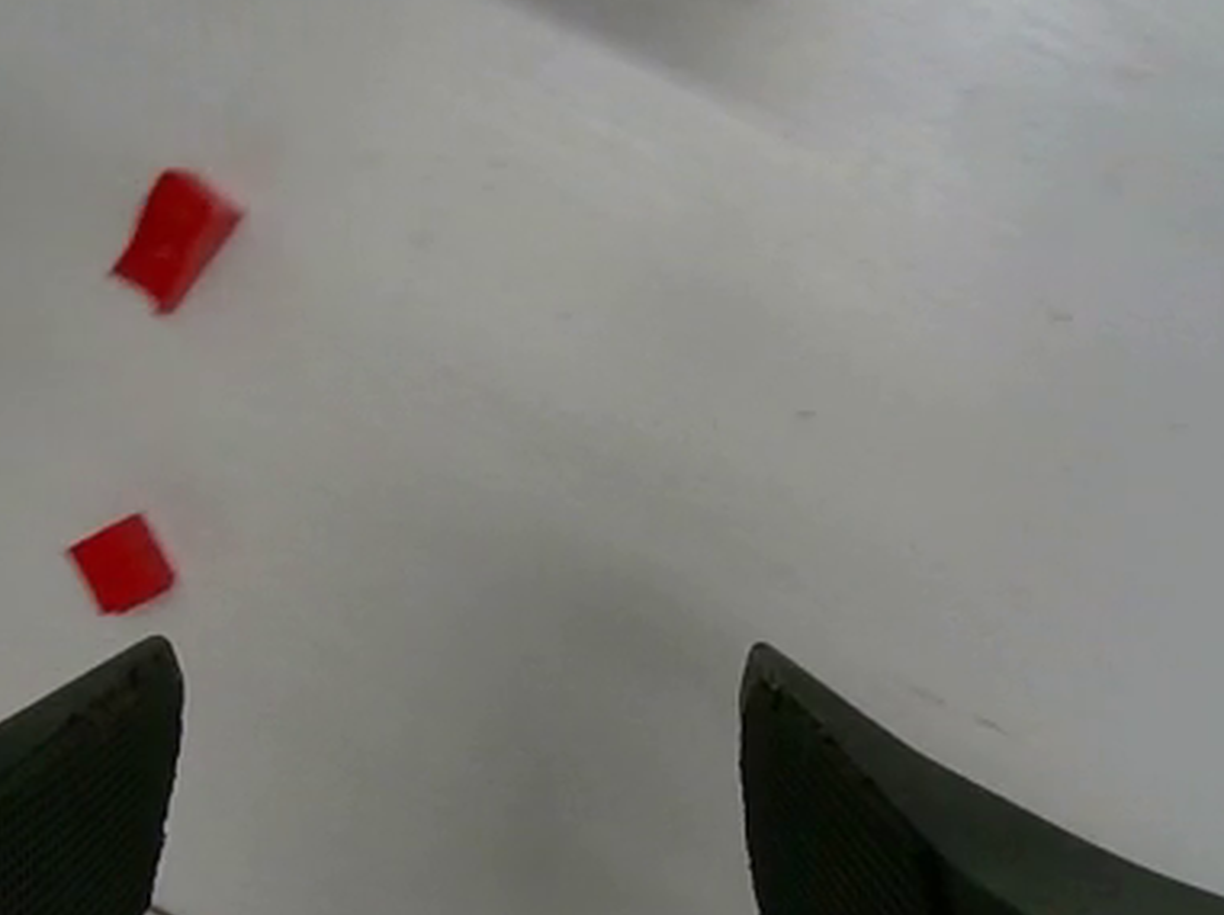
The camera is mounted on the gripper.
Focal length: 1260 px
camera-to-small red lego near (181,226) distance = 294 mm.
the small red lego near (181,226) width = 19 mm.
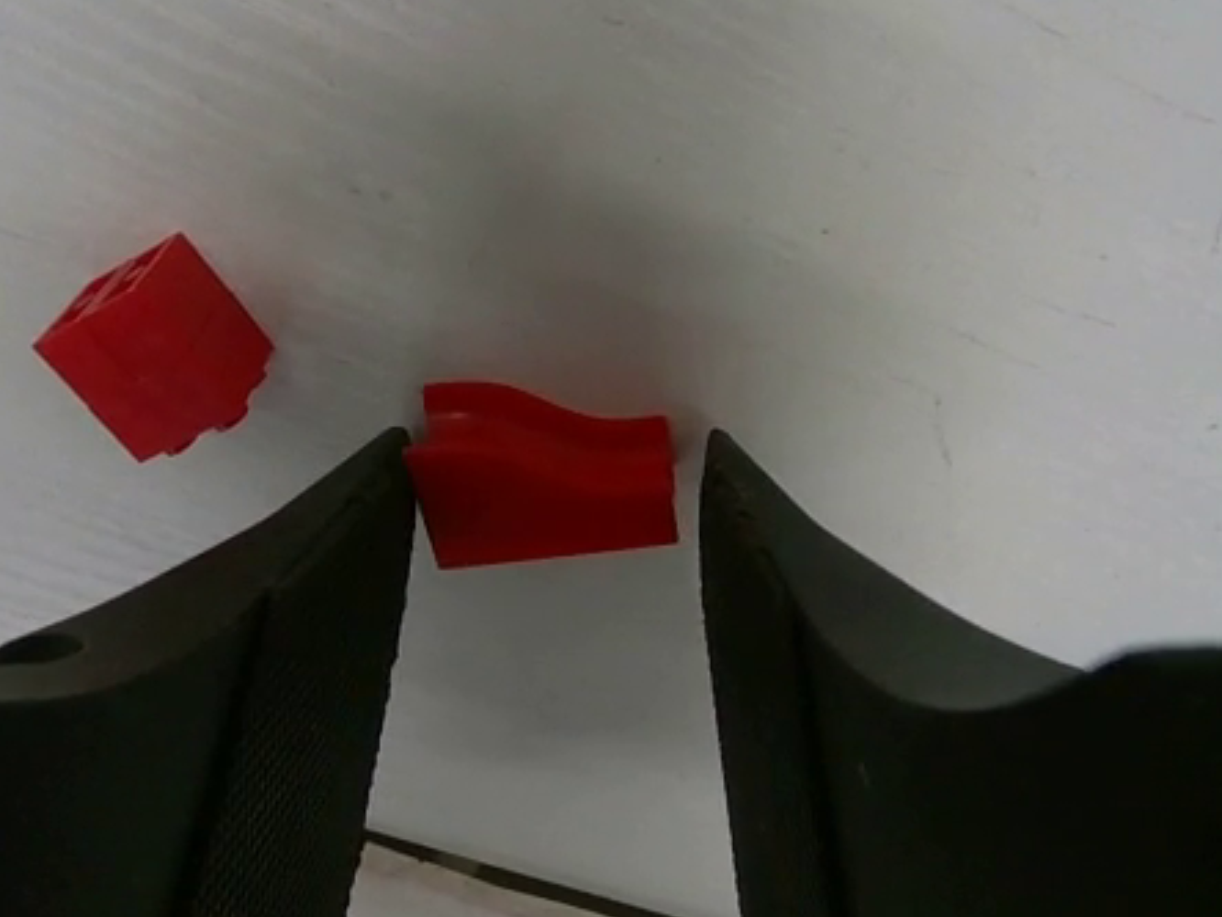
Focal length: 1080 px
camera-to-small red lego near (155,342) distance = 126 mm.
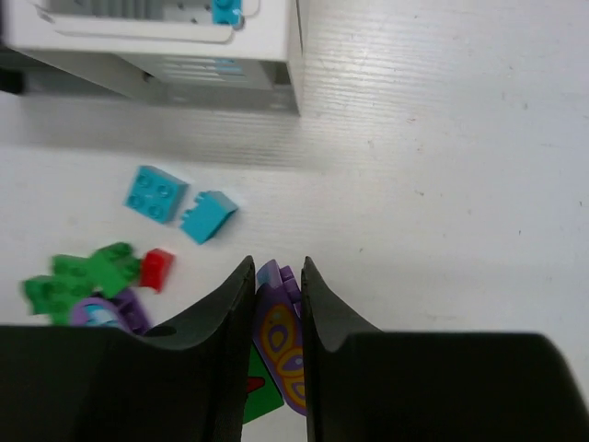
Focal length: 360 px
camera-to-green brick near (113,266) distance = 251 mm.
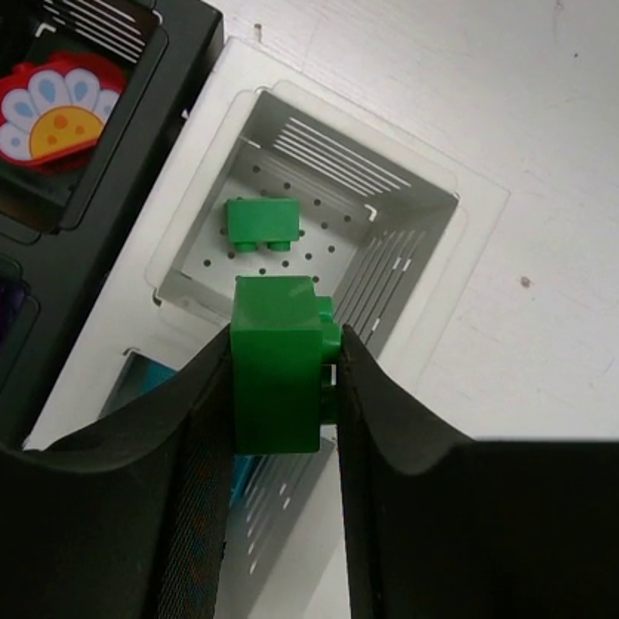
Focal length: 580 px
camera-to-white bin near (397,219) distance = 256 mm.
